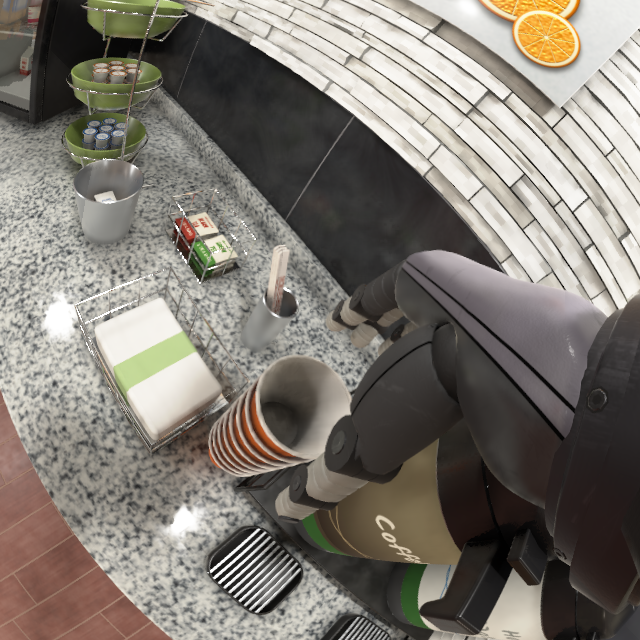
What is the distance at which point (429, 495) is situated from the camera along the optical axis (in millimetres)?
192

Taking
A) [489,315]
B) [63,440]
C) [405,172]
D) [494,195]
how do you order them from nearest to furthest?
[489,315] → [63,440] → [494,195] → [405,172]

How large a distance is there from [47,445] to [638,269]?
0.862m

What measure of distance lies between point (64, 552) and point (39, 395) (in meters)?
1.020

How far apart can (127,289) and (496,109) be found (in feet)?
2.155

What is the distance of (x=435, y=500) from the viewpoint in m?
0.187

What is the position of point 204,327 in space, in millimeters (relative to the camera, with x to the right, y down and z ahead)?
(-198, 13, 510)

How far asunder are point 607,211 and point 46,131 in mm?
1225

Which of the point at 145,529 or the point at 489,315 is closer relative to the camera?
the point at 489,315

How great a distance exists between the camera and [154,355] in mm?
380

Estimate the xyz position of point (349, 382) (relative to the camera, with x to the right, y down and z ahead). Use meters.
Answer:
(0.059, 0.124, 0.610)

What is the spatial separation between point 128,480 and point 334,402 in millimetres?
314

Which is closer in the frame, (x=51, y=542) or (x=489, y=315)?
(x=489, y=315)

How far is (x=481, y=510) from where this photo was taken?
15.1 centimetres

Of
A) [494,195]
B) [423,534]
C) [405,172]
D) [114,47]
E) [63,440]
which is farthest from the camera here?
[114,47]

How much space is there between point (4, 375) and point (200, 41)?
3.062 feet

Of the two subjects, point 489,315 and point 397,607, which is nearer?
point 489,315

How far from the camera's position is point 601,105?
22.9cm

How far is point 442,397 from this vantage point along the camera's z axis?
0.233 feet

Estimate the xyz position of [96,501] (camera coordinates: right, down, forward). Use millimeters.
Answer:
(-293, 238, 286)

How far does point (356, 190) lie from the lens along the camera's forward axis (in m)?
0.541

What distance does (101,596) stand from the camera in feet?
2.073

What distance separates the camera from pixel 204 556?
12.62 inches
